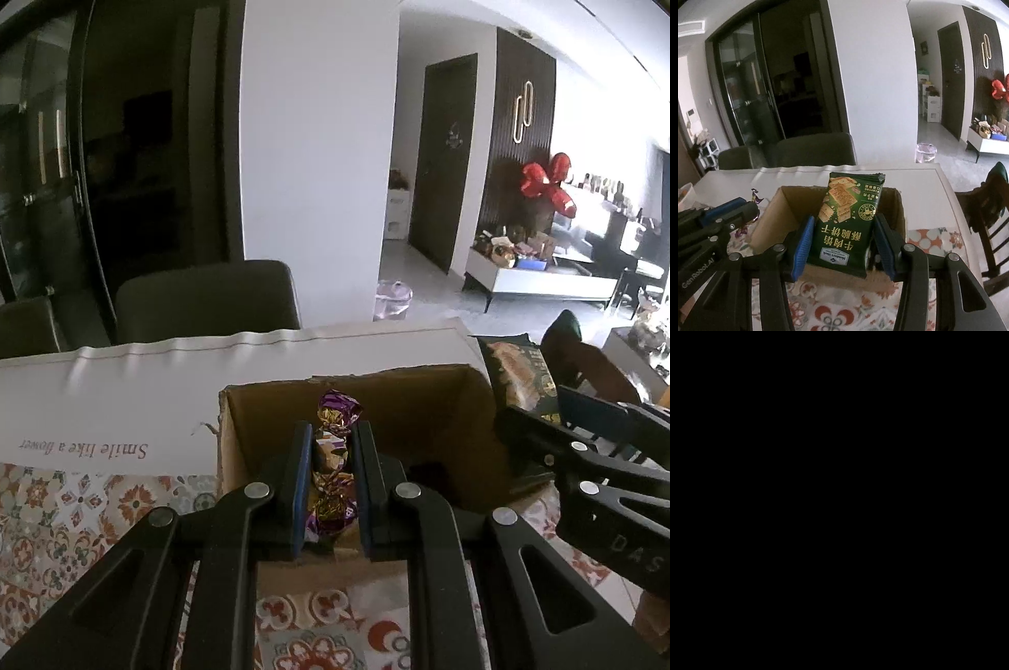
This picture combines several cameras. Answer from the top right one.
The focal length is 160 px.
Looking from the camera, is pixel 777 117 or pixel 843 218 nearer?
pixel 843 218

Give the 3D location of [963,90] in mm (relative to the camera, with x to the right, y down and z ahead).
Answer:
(1894, -1234, 1739)

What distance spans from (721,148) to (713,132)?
26.4 cm

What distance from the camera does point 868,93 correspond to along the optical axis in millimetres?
1133

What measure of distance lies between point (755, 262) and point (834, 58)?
129.3 centimetres

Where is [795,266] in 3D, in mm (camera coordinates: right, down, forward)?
(-24, 50, 64)

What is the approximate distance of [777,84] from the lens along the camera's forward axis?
1.339m

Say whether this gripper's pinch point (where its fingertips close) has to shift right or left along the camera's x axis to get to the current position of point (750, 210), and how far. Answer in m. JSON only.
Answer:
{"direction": "left", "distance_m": 0.092}

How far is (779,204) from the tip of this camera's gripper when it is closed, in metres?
0.211

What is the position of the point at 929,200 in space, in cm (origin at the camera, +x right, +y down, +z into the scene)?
(24.7, 9.9, 39.5)

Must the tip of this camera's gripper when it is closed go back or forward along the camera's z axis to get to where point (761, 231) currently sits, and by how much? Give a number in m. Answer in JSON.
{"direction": "forward", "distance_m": 0.099}

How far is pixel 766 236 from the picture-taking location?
236mm

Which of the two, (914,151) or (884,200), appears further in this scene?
(914,151)

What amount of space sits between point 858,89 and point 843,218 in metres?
1.204

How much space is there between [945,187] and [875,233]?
44.3 centimetres

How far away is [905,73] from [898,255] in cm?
127.4

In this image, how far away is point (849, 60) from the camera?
3.297 ft

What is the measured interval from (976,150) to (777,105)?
256.0cm

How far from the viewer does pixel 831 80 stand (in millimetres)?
1238

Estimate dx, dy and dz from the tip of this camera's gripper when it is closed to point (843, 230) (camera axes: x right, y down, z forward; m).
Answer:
(-0.001, 0.003, -0.019)

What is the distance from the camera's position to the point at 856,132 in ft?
4.398

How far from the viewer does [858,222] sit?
11.1cm

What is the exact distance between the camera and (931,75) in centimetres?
281.1

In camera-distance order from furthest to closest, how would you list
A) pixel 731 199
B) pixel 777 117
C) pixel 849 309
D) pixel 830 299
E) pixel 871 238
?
pixel 777 117 > pixel 731 199 > pixel 830 299 > pixel 849 309 > pixel 871 238

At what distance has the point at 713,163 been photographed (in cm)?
160.9

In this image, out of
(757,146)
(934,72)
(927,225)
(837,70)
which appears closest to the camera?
(927,225)

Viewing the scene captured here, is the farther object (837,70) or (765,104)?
(765,104)
